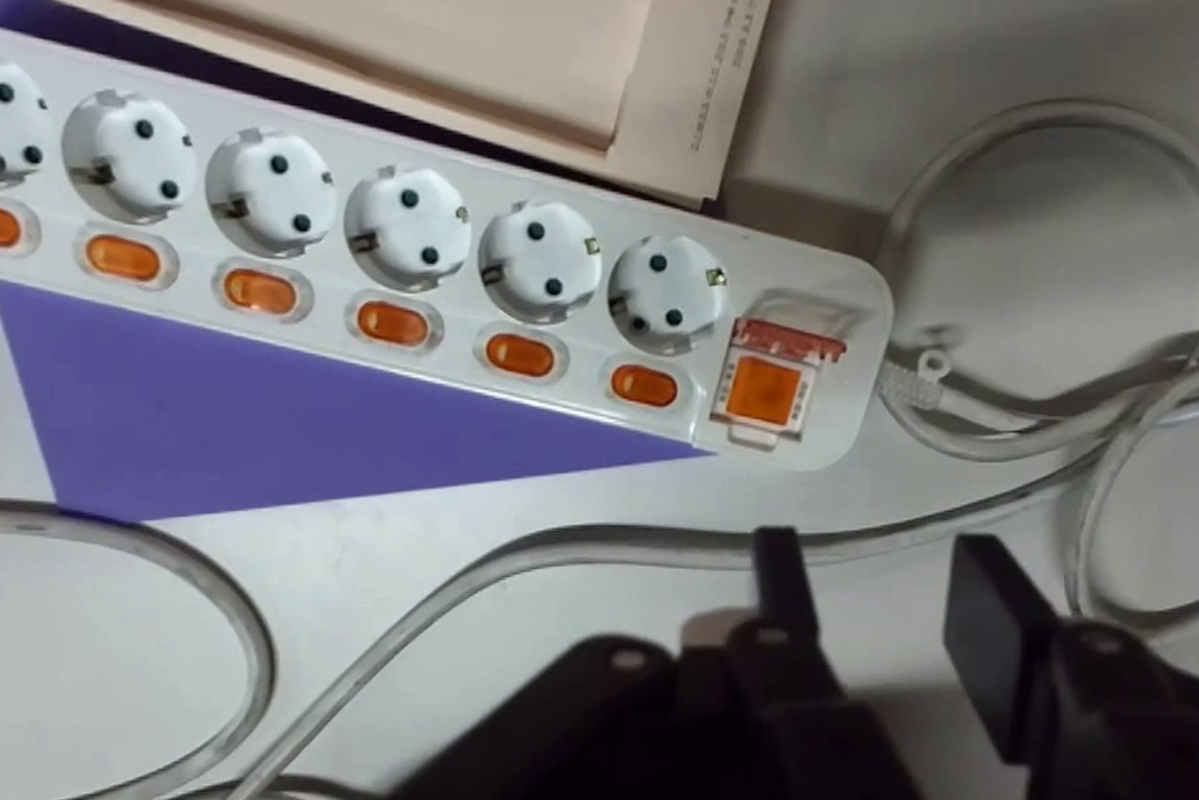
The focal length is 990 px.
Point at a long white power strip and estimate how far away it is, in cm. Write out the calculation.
Position in the image: (330, 308)
Edges: (340, 360), (399, 139)
Size in the image = √((399 − 340)² + (360 − 139)²) = 229 px
Actual size ≈ 7.3 cm
Distance = focal length × actual size ÷ size in the image = 990 × 7.3 ÷ 229 = 31.6 cm
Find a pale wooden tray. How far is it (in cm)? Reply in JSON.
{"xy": [697, 103], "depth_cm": 31.5}
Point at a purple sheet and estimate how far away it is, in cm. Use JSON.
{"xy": [238, 402], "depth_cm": 36.3}
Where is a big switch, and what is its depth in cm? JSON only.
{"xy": [763, 391], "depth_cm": 33.4}
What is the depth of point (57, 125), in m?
0.297
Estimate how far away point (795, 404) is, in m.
0.336
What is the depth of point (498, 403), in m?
0.369
